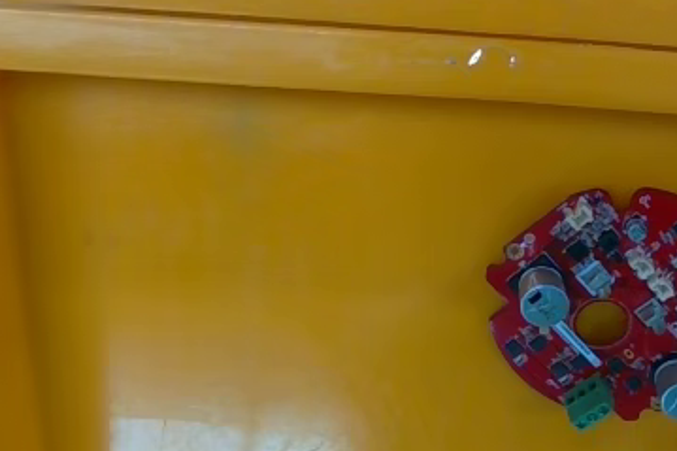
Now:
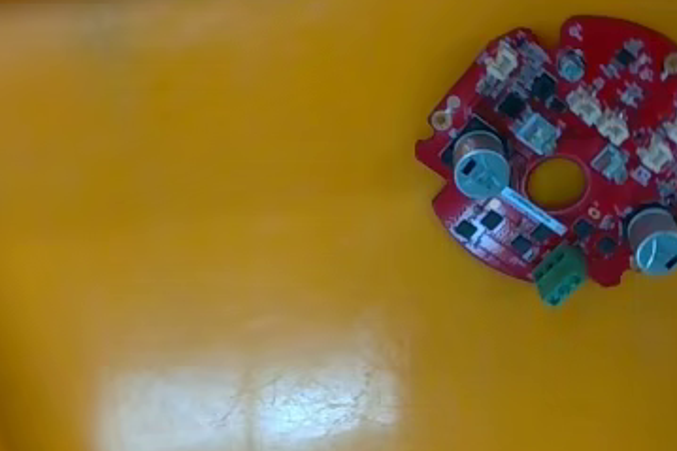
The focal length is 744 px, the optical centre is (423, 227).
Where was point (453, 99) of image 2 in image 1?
[529, 236]
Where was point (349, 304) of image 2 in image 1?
[394, 394]
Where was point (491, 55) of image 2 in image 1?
[570, 206]
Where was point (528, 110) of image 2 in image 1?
[591, 257]
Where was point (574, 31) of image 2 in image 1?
[643, 200]
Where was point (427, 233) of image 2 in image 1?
[477, 343]
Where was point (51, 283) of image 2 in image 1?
[134, 327]
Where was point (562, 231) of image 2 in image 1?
[598, 364]
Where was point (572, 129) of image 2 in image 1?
[625, 279]
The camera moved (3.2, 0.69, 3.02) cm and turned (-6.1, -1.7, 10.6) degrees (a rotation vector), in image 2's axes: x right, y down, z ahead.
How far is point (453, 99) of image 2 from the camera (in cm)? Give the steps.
Match in image 1: (529, 236)
Lens distortion: small
Without the rotation = (529, 236) rotated by (6.1, 1.7, -10.6) degrees = (545, 135)
Parallax in x = 545 - 453 = 92 px
Pixels from centre = 545 - 423 = 122 px
Depth = (focal length * move right - pixels from centre * move ahead) / parallax = (744 * 3.2 - 122 * 3.02) / 92 = (2380.8 - 368.44) / 92 = 2012.36 / 92 = 21.9 cm
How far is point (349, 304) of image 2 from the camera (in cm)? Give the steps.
Match in image 1: (394, 394)
Lens distortion: small
Without the rotation = (394, 394) rotated by (6.1, 1.7, -10.6) degrees = (440, 313)
Parallax in x = 440 - 349 = 91 px
Pixels from centre = 440 - 423 = 17 px
Depth = (focal length * move right - pixels from centre * move ahead) / parallax = (744 * 3.2 - 17 * 3.02) / 91 = (2380.8 - 51.34) / 91 = 2329.46 / 91 = 25.6 cm
